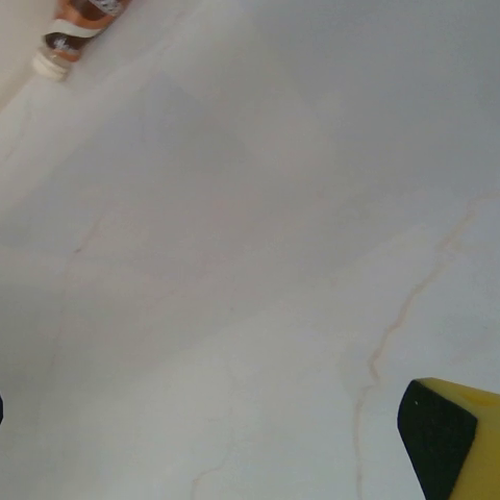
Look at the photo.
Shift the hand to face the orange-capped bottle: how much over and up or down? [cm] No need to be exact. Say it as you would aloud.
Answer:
left: eleven centimetres, then up: nine centimetres
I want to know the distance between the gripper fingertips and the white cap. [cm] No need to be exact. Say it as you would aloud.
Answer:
forty centimetres
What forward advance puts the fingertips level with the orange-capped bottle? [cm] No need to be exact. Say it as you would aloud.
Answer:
thirty-five centimetres
